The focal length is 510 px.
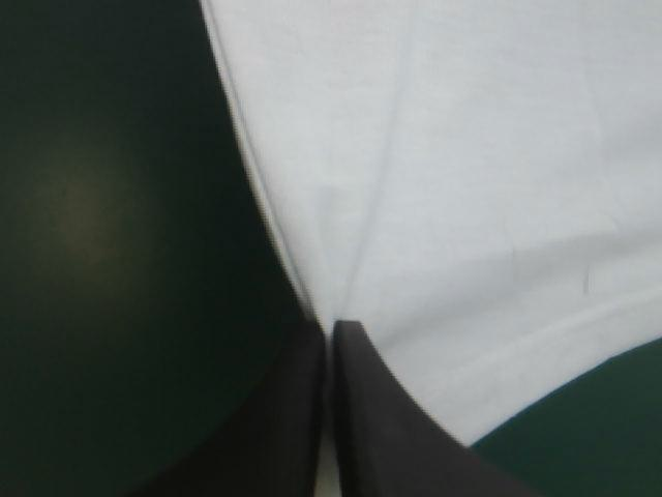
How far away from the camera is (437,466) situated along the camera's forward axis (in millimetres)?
64

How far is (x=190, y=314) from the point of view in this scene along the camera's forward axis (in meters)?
0.176

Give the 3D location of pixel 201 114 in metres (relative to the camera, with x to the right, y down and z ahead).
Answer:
(-0.041, -0.036, 0.168)

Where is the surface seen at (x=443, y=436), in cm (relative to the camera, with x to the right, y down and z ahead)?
(1.6, 3.0, 7.3)

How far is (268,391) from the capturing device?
85 mm

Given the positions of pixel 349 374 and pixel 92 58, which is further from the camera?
pixel 92 58

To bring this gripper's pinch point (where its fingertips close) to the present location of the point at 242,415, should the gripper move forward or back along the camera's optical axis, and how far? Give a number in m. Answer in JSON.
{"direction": "back", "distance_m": 0.042}

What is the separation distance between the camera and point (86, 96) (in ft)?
0.537

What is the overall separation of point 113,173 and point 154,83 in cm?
3.2

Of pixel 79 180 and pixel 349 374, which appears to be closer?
pixel 349 374

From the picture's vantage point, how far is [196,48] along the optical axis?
0.165 metres

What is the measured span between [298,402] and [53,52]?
0.139 metres

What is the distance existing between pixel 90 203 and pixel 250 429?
121 mm

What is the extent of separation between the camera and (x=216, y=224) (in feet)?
0.569

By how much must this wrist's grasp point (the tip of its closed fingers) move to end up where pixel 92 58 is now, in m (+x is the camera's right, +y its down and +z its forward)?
(-0.075, -0.083, 0.042)

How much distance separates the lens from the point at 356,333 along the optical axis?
10.8 centimetres

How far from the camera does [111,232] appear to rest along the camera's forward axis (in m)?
0.170

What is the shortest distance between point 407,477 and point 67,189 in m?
0.147

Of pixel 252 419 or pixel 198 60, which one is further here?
pixel 198 60

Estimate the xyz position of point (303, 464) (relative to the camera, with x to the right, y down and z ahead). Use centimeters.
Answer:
(-0.3, 3.1, 6.7)

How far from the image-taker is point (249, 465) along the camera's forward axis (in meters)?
0.065

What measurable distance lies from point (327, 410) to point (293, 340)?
0.63 inches

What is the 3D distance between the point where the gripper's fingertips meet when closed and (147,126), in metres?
0.098
